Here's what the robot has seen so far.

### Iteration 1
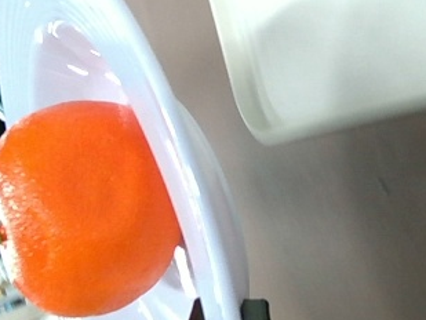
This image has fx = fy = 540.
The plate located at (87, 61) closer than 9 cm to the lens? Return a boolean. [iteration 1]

False


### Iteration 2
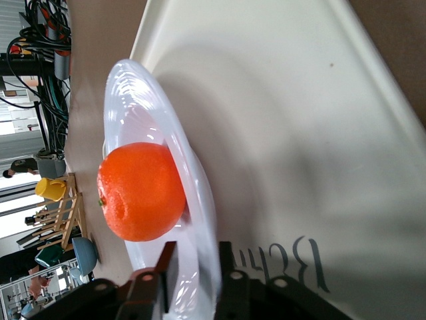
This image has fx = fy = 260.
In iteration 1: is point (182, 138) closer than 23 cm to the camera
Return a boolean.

True


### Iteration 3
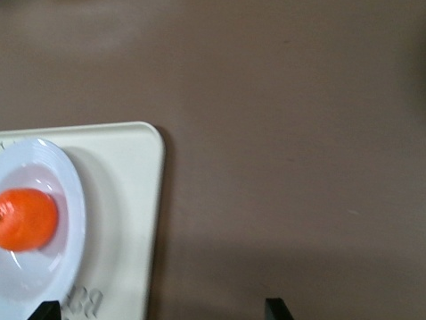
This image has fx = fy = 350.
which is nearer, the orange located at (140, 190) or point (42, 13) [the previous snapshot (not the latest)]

orange located at (140, 190)

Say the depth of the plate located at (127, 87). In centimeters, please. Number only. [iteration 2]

18.6

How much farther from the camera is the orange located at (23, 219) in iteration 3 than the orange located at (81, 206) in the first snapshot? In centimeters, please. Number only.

18.6

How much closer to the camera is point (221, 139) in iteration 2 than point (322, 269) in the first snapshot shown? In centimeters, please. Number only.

17.9

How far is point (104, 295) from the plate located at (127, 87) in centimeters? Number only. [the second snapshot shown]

13.7

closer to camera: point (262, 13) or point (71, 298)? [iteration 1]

point (71, 298)

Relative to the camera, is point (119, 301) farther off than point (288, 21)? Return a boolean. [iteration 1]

False

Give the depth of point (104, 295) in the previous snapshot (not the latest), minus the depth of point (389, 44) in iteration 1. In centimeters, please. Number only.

-13.0

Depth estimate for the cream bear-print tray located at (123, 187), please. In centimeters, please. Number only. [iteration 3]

36.3

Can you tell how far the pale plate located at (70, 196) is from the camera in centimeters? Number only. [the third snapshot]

37.6

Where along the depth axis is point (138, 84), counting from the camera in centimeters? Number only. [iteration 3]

39.1

